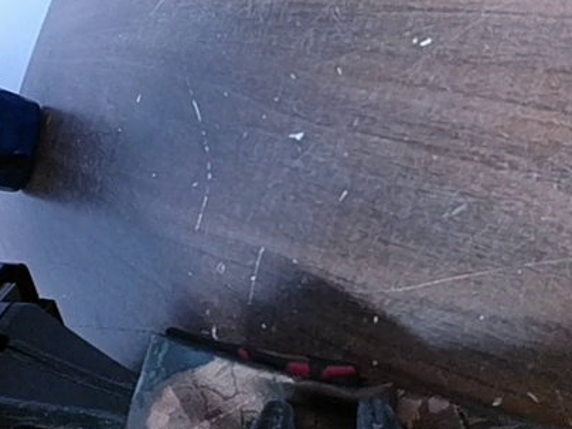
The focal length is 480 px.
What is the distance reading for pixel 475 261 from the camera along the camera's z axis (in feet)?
0.320

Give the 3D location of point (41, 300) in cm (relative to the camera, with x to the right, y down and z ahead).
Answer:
(-10.1, 3.7, 18.1)

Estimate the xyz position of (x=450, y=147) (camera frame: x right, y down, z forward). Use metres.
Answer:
(0.038, -0.015, 0.106)

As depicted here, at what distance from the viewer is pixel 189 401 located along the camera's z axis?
102 mm

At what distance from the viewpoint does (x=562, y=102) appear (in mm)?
87

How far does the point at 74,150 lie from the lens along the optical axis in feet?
0.959

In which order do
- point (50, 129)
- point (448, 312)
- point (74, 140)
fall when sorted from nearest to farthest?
point (448, 312)
point (74, 140)
point (50, 129)

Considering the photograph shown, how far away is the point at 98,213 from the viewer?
0.797 feet

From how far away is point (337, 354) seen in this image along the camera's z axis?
0.120m

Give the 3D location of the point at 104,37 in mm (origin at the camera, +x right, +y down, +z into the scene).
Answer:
(-125, -117, 295)

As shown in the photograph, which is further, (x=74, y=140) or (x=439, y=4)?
(x=74, y=140)

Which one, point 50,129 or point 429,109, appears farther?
point 50,129

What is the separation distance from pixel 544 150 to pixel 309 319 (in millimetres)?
74

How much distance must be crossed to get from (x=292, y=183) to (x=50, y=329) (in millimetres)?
92

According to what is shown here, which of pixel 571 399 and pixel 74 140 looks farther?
pixel 74 140

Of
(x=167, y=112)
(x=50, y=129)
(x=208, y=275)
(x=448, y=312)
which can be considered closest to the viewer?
(x=448, y=312)

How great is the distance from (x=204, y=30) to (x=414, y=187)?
0.425 feet

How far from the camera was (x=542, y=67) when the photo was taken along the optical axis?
0.298ft

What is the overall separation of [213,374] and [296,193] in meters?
0.059

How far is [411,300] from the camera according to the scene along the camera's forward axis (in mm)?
107

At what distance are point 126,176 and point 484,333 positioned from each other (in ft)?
0.595

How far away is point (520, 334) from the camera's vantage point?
8.8cm
